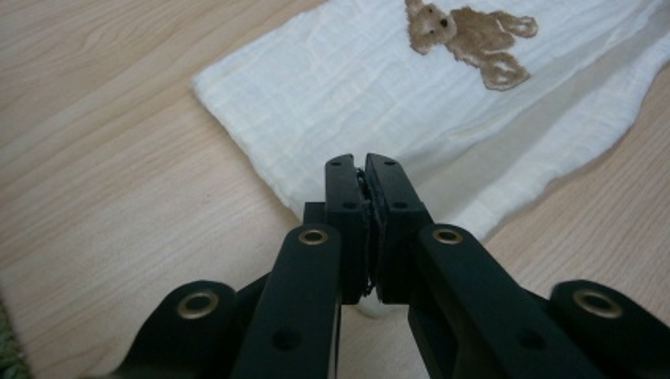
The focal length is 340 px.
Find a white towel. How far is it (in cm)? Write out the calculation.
Location: (356, 78)
Opposite edges: (217, 119), (632, 119)
Apparent span = 632 - 217 = 415 px
Real span ≈ 20.6 cm
Distance from the camera = focal length * real span / apparent span = 340 * 20.6 / 415 = 16.9 cm
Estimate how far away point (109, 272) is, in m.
0.125
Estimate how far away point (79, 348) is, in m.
0.112
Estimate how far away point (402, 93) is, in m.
0.173
